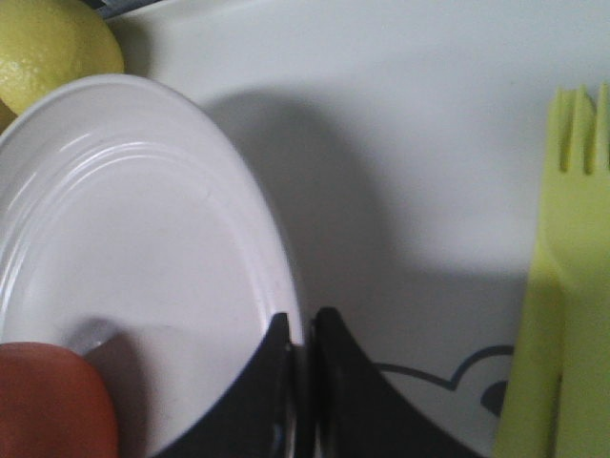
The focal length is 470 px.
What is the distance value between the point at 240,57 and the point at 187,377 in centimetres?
14.3

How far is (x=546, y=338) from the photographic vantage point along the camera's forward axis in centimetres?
12.8

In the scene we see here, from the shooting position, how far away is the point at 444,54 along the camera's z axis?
0.17 metres

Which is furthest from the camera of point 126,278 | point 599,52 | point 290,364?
point 126,278

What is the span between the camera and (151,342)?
160 mm

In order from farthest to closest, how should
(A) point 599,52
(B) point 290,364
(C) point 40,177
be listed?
1. (C) point 40,177
2. (A) point 599,52
3. (B) point 290,364

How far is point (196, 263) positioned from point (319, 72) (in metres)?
0.10

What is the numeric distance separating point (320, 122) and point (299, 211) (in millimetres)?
37

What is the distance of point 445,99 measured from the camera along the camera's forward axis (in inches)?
6.44

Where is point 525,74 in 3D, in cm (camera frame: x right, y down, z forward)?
(7.2, -4.6, 15.2)

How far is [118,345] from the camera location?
0.17 meters

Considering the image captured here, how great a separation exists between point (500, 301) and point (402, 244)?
3.5 centimetres

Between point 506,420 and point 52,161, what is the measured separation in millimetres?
185

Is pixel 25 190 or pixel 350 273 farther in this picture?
pixel 25 190

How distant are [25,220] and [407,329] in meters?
0.16

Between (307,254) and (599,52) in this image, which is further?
(307,254)

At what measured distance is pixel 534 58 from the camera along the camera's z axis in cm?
15.2

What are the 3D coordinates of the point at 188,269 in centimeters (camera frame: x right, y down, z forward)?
(-3.8, 1.7, 15.5)

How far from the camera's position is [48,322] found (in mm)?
193

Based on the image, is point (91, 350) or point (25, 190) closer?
point (91, 350)

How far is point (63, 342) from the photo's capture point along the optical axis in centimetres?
18.5

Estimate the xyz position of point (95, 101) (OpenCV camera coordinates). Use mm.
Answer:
(-74, -42, 169)

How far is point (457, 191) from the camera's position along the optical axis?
6.07 inches
